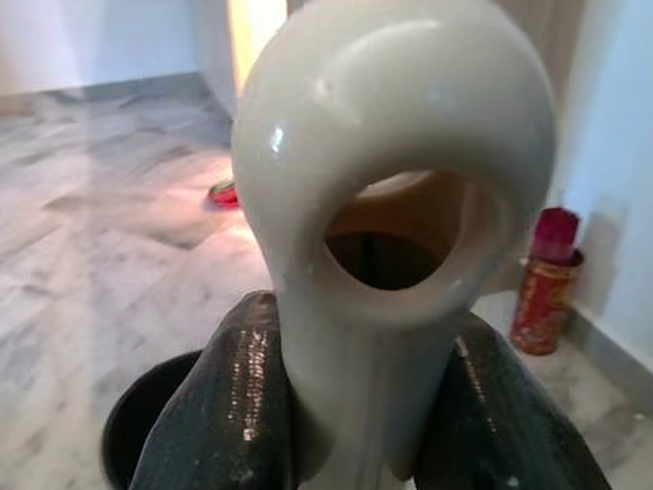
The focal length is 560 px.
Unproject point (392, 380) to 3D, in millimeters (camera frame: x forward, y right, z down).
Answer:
(64, 8, 15)

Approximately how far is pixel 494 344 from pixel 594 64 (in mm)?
1115

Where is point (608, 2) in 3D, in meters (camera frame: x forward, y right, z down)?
(0.991, 0.478, -0.412)

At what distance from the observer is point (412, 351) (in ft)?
0.204

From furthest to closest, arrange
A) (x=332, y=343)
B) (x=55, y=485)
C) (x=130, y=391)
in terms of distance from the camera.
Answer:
(x=55, y=485), (x=130, y=391), (x=332, y=343)

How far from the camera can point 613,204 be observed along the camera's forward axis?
1.042m

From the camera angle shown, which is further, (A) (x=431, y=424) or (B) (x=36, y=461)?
(B) (x=36, y=461)

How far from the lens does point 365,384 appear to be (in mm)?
64

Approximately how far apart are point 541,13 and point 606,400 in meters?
0.700

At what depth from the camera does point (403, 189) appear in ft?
0.211

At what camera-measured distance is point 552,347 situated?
1.142 metres

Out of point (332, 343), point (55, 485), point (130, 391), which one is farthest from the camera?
point (55, 485)

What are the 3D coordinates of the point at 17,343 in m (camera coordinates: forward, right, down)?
(1.198, -0.675, 0.214)

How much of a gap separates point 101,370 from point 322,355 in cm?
118.3

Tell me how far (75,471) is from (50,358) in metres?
0.315

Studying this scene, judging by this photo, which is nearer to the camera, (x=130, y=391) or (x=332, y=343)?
(x=332, y=343)

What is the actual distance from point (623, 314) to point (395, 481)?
3.684ft

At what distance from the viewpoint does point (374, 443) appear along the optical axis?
7.1 centimetres

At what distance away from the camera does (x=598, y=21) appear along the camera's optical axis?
3.327 feet

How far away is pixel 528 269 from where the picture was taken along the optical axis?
3.642 ft

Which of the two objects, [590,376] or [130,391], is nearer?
[130,391]

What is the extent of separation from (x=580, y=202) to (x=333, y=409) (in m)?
1.168

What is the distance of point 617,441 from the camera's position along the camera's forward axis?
0.965 m
